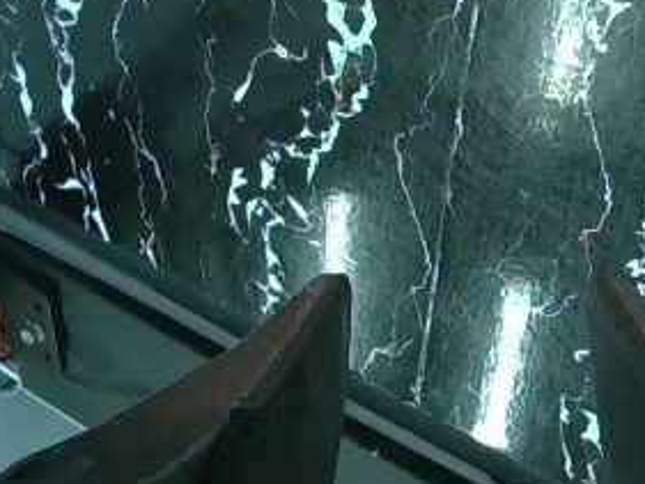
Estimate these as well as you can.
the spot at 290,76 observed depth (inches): 14.0
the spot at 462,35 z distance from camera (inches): 11.7
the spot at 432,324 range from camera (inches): 14.7
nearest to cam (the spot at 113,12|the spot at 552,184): spot at 552,184
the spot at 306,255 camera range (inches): 15.9
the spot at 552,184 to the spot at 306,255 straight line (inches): 5.3
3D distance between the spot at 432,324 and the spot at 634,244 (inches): 4.2
